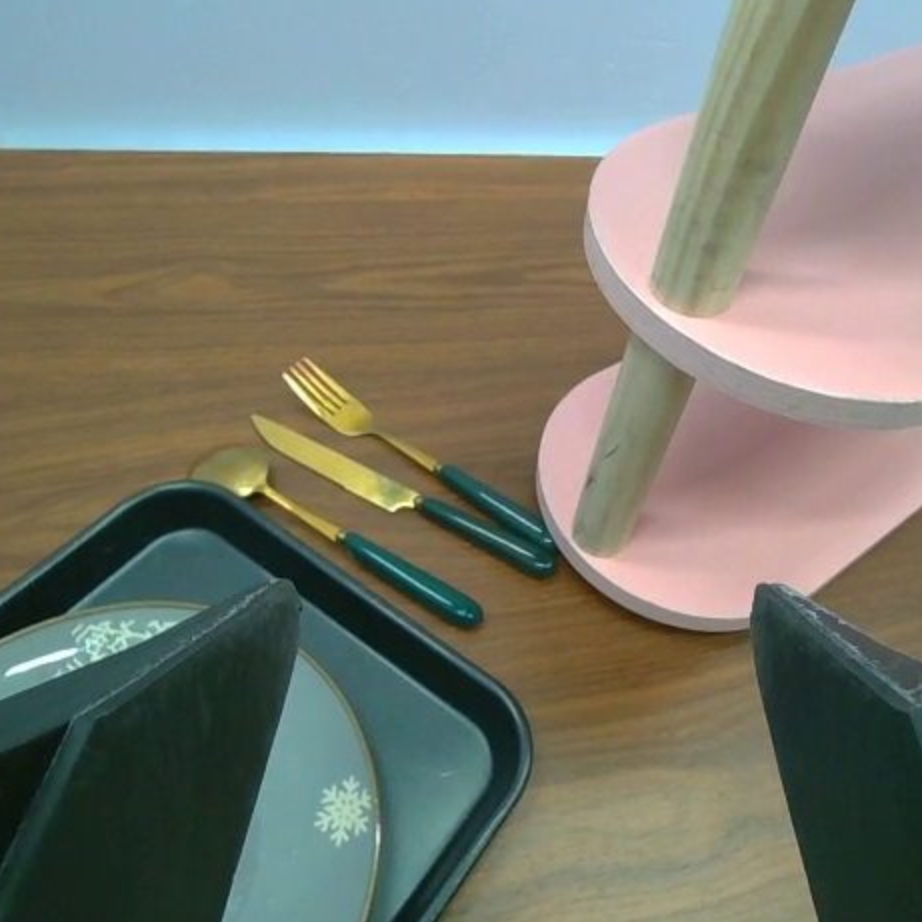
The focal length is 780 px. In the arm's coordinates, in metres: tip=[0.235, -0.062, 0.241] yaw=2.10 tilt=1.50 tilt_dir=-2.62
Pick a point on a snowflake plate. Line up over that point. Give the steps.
Snowflake plate: pixel (303, 889)
Going straight down, the gripper lands at: (476, 847)
Error right in the picture ≈ -0.066 m
Error up in the picture ≈ -0.016 m
Picture right, in the arm's axes = (cos(yaw), sin(yaw)) = (cos(2.10), sin(2.10)) = (-0.505, 0.863)
Picture up, in the arm's axes = (-sin(yaw), cos(yaw)) = (-0.863, -0.505)
Move = error right × picture right + error up × picture up = -0.066 × (-0.505, 0.863) + (-0.016) × (-0.863, -0.505) = (0.047, -0.049) m
Goal = tip + move = (0.235, -0.062) + (0.047, -0.049) = (0.282, -0.111) m
Length of the move = √(0.047² + (-0.049)²) = 0.068 m
Lined up already (within 0.02 m)? 0.068 ≥ 0.02, so no
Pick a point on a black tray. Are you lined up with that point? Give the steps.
Black tray: pixel (449, 735)
Going straight down, the gripper lands at: (476, 847)
Error right in the picture ≈ -0.015 m
Error up in the picture ≈ 0.053 m
Picture right, in the arm's axes = (cos(yaw), sin(yaw)) = (cos(2.10), sin(2.10)) = (-0.505, 0.863)
Picture up, in the arm's axes = (-sin(yaw), cos(yaw)) = (-0.863, -0.505)
Move = error right × picture right + error up × picture up = -0.015 × (-0.505, 0.863) + 0.053 × (-0.863, -0.505) = (-0.038, -0.040) m
Goal = tip + move = (0.235, -0.062) + (-0.038, -0.040) = (0.197, -0.102) m
Length of the move = √((-0.038)² + (-0.040)²) = 0.055 m
Lined up (within 0.02 m)? 0.055 ≥ 0.02, so no
